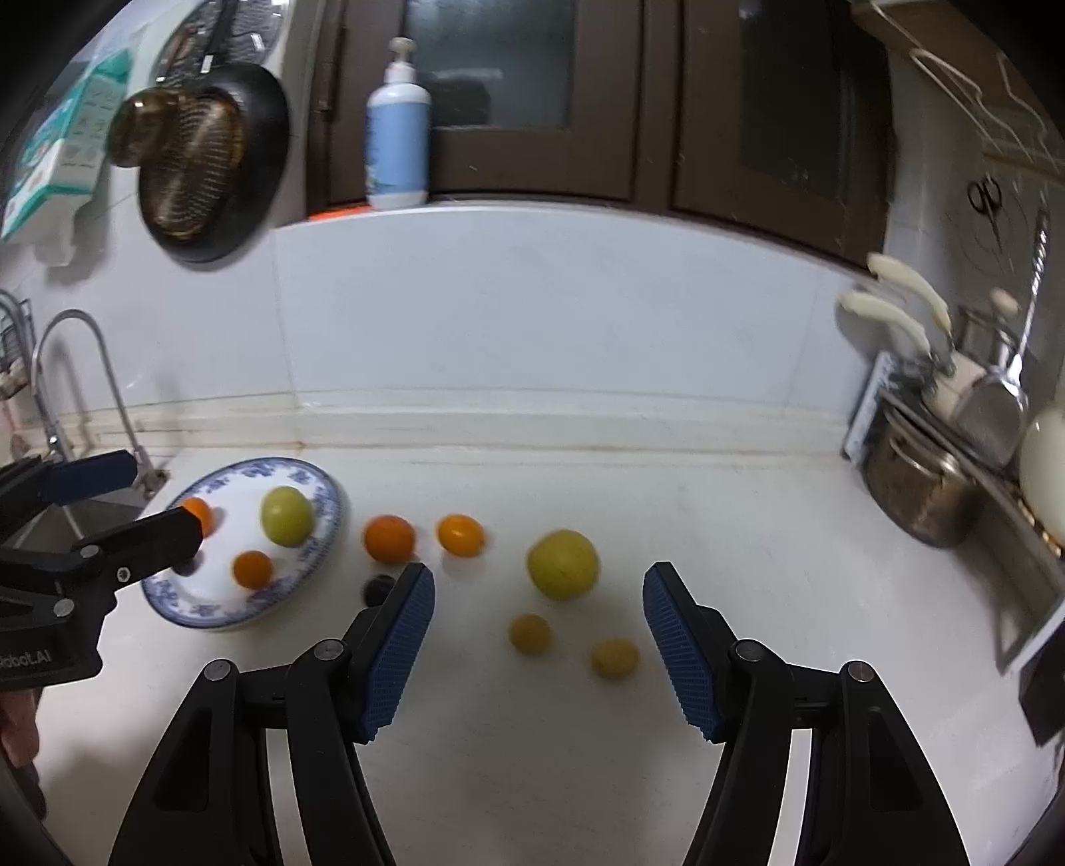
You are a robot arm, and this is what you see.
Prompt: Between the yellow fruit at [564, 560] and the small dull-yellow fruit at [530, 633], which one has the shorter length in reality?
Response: small dull-yellow fruit

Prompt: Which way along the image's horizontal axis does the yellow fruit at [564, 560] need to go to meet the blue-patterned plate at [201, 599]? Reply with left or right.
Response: left

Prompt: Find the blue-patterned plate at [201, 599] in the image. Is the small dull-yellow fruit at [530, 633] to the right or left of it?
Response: right

